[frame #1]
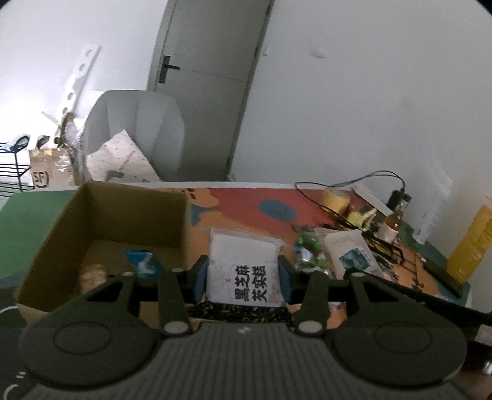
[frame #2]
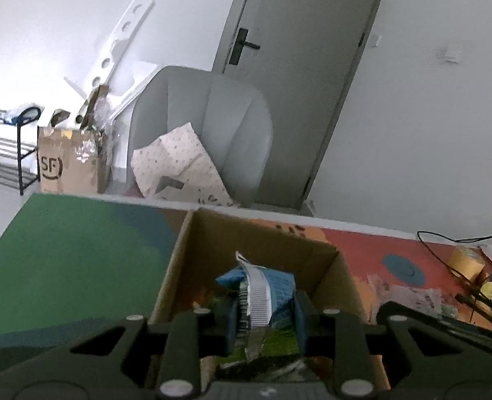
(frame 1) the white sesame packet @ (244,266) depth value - 13 cm
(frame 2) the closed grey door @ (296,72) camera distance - 180 cm
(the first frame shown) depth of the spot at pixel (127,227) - 30 cm
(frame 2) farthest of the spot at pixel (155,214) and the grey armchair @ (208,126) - the grey armchair @ (208,126)
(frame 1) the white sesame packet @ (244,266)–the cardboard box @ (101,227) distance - 27 cm
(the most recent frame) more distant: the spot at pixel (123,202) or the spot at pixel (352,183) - the spot at pixel (352,183)
